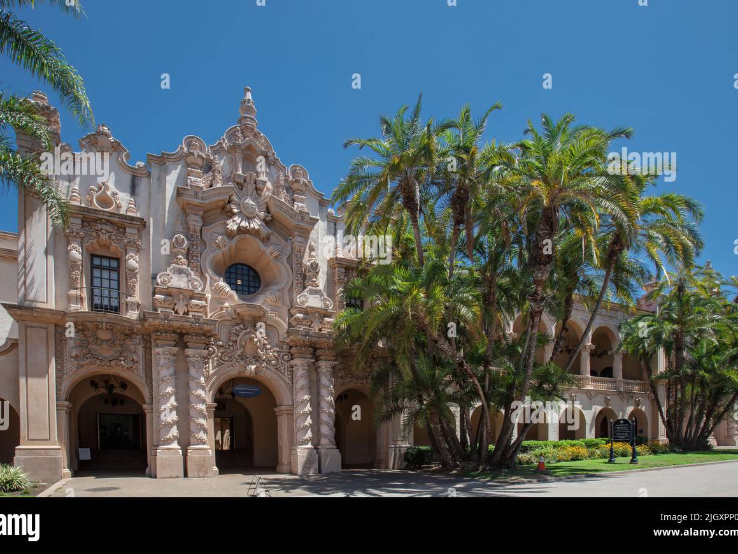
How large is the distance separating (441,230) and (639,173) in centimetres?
728

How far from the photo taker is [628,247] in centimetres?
2280

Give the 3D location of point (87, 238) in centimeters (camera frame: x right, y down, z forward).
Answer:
(-1020, -139, 2281)

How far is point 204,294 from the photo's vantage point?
24.4 meters

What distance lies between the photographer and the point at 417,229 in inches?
919

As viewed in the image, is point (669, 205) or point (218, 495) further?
point (669, 205)

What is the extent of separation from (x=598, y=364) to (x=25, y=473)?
39.4 m

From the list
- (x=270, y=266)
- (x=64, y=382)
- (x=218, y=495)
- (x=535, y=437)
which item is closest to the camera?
(x=218, y=495)

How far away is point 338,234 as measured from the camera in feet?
96.0

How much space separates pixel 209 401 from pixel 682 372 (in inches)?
1021

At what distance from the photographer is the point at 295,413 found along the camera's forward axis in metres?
25.7

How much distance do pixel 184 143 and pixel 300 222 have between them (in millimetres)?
5664

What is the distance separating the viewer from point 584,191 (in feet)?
67.5

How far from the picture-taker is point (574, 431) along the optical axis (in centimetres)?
4082

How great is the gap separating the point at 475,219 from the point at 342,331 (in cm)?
668

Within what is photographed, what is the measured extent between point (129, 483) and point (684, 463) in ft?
71.2

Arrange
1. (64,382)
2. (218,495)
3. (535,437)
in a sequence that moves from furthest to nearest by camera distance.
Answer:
(535,437)
(64,382)
(218,495)

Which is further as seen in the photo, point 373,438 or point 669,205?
point 373,438

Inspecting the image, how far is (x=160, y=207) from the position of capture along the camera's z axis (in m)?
24.6

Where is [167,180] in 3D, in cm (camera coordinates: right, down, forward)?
(-798, -380, 2495)

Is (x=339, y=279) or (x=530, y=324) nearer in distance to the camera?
(x=530, y=324)

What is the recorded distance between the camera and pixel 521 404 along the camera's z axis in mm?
22935

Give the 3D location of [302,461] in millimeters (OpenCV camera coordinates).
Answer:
(-2636, 7268, 24940)
